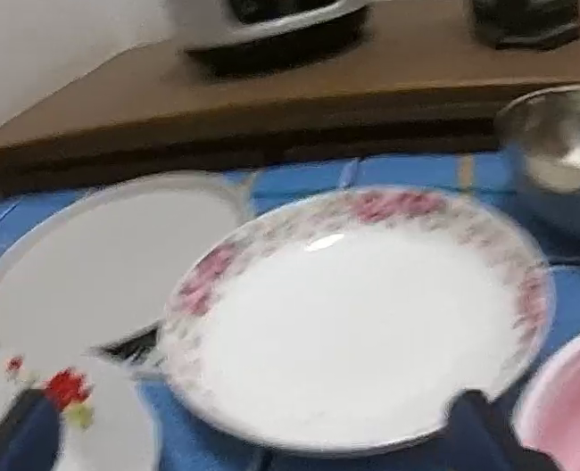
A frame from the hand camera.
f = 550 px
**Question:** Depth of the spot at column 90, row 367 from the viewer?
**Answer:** About 0.237 m

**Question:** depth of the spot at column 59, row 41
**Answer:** About 0.706 m

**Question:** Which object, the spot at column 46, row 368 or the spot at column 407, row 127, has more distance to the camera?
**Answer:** The spot at column 407, row 127

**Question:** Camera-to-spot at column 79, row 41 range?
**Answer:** About 0.747 m

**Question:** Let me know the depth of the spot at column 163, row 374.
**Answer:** About 0.264 m

